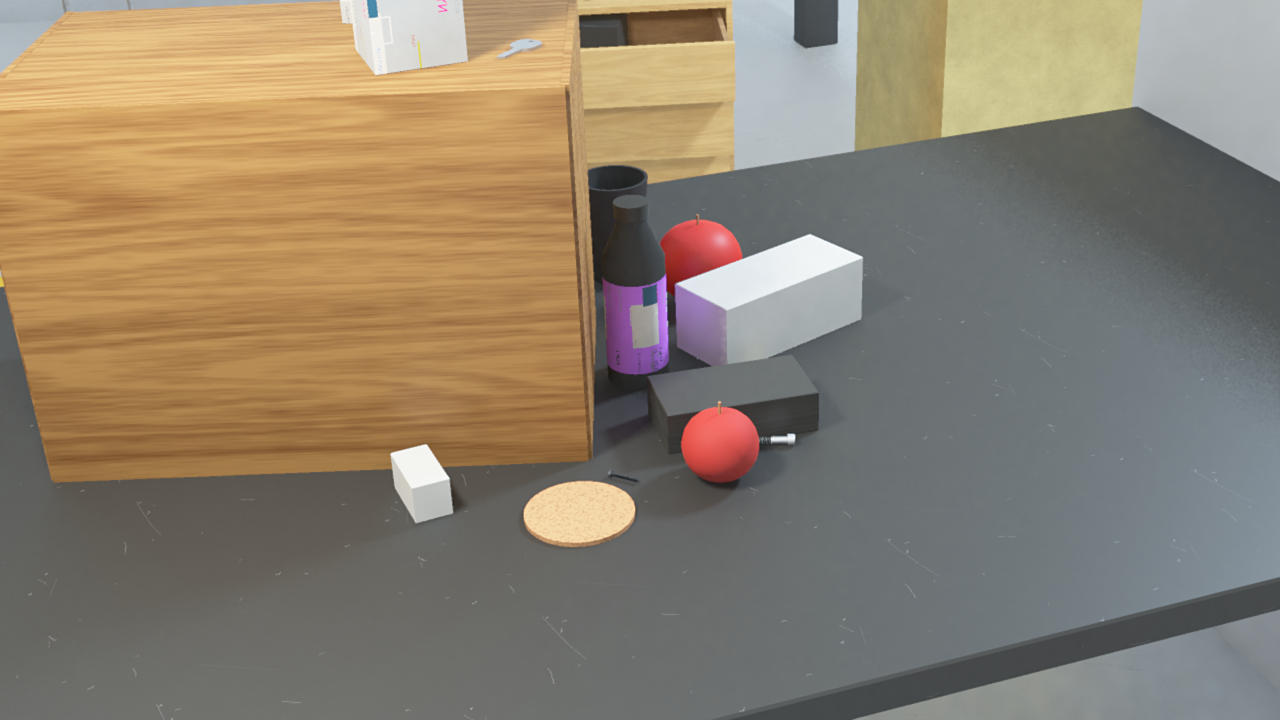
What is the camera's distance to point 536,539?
4.042 ft

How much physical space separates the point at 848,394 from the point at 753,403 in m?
0.119

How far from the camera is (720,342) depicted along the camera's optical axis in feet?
4.731

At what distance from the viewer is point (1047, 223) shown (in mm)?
1718

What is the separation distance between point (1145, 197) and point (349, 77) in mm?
942

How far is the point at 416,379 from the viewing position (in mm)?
1292

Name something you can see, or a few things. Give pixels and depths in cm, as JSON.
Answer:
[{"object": "block", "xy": [421, 483], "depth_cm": 124.6}, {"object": "bottle", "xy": [634, 297], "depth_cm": 139.1}]

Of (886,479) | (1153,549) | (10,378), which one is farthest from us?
(10,378)

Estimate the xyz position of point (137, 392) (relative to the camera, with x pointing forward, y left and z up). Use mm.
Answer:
(1295, 399, -26)

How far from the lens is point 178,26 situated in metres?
1.362

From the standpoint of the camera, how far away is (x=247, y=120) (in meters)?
1.190

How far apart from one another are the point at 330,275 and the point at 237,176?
0.334 ft

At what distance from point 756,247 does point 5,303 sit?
2.505 feet

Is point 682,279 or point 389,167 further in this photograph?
point 682,279

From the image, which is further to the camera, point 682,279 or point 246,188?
point 682,279

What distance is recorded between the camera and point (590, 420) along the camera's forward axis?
1328 mm

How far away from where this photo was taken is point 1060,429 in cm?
134.4

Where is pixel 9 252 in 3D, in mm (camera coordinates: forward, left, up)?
(1237, 478, 81)
